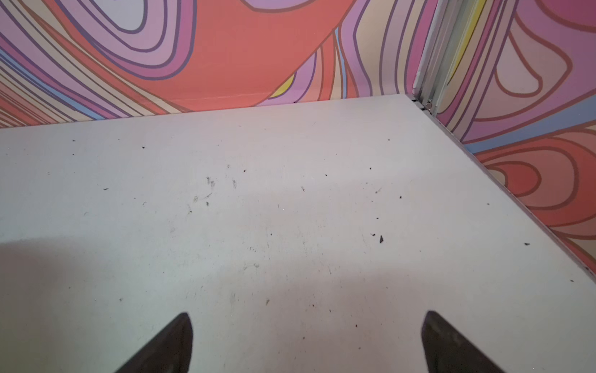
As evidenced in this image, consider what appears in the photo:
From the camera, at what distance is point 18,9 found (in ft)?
1.010

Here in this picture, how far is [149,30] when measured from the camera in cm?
33.7

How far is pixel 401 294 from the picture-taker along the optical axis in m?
0.178

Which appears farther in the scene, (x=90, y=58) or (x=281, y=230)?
(x=90, y=58)

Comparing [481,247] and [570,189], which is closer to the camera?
[481,247]

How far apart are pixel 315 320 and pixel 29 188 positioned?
0.325m

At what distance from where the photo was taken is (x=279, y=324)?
0.548 ft

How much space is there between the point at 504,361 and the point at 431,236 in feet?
0.292

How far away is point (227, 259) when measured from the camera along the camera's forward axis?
202mm

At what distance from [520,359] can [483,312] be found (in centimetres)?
2.8

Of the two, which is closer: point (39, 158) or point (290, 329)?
point (290, 329)

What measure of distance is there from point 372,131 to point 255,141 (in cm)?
15.8

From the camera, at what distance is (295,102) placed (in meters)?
0.425

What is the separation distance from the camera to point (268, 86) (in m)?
0.403

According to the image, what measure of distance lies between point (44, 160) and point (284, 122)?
0.296m

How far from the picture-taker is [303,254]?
0.668 feet

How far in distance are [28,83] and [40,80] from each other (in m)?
0.017

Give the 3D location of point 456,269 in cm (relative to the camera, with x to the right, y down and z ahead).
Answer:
(12.7, 6.2, 19.0)

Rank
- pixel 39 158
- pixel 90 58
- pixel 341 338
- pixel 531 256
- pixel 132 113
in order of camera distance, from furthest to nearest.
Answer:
1. pixel 132 113
2. pixel 90 58
3. pixel 39 158
4. pixel 531 256
5. pixel 341 338

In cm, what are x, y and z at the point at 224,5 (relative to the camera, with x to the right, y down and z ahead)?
(-9.9, -22.9, 33.0)

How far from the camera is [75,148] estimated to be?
315 millimetres

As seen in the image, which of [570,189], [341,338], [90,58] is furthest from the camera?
[90,58]

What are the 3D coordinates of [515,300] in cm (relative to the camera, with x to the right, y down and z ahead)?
(15.9, 7.8, 17.2)
